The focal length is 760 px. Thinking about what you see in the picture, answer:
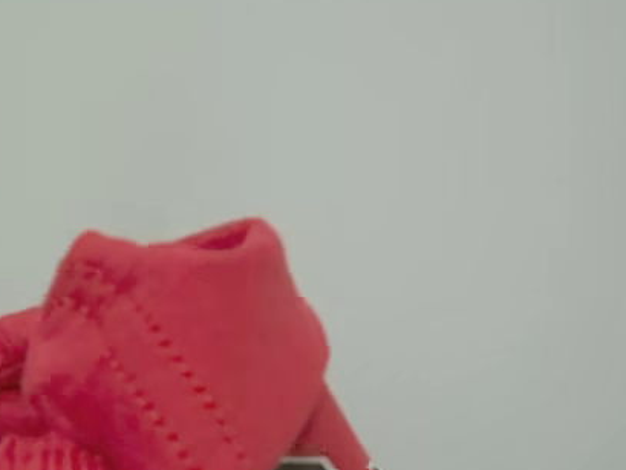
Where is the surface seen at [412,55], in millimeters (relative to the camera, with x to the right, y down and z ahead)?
(62, -117, 572)

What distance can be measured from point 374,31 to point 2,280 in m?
0.389

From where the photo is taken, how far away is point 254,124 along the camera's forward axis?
60.6 centimetres

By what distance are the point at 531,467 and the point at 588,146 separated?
22.7 cm

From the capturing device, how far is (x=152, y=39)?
0.621m

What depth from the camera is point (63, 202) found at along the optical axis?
660 millimetres

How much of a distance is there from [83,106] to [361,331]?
29.7 cm

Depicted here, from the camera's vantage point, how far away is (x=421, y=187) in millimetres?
580

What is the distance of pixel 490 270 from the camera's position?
573 mm

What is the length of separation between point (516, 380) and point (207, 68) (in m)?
0.328

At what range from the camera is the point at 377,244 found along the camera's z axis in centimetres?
59.2

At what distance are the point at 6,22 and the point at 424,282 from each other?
409mm

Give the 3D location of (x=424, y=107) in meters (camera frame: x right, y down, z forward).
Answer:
(0.072, -0.083, 0.572)

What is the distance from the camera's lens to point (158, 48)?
0.620 meters

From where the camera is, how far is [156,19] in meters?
0.616

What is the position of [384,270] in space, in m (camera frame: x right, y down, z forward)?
(0.052, 0.027, 0.592)

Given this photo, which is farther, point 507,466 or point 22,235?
point 22,235

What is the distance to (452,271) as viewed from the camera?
0.580 m

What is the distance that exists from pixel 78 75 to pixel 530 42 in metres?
0.340

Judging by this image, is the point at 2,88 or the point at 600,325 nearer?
the point at 600,325
